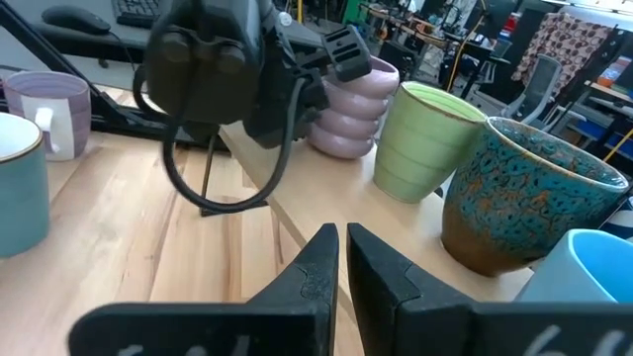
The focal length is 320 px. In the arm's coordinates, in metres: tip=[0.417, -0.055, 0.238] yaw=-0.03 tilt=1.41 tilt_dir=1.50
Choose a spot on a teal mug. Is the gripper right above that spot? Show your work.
Teal mug: pixel (25, 218)
Going straight down, the gripper lands: below the picture
Offset right in the picture ≈ -0.248 m
Offset up in the picture ≈ 0.163 m
Picture right, in the arm's axes = (cos(yaw), sin(yaw)) = (cos(-0.03), sin(-0.03)) = (1.000, -0.030)
Picture up, in the arm's axes = (-sin(yaw), cos(yaw)) = (0.030, 1.000)
Move = offset right × picture right + offset up × picture up = -0.248 × (1.000, -0.030) + 0.163 × (0.030, 1.000) = (-0.243, 0.170) m
Goal = tip + move = (0.417, -0.055) + (-0.243, 0.170) = (0.174, 0.115) m
Distance to move = √((-0.243)² + 0.170²) = 0.297 m
Lined up (within 0.02 m)? 0.297 ≥ 0.02, so no
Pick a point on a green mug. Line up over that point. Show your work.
Green mug: pixel (433, 124)
Going straight down, the gripper lands: below the picture
Offset right in the picture ≈ 0.095 m
Offset up in the picture ≈ 0.177 m
Picture right, in the arm's axes = (cos(yaw), sin(yaw)) = (cos(-0.03), sin(-0.03)) = (1.000, -0.030)
Picture up, in the arm's axes = (-sin(yaw), cos(yaw)) = (0.030, 1.000)
Move = offset right × picture right + offset up × picture up = 0.095 × (1.000, -0.030) + 0.177 × (0.030, 1.000) = (0.100, 0.174) m
Goal = tip + move = (0.417, -0.055) + (0.100, 0.174) = (0.517, 0.119) m
Distance to move = √(0.100² + 0.174²) = 0.201 m
Lined up already (within 0.02 m)? 0.201 ≥ 0.02, so no
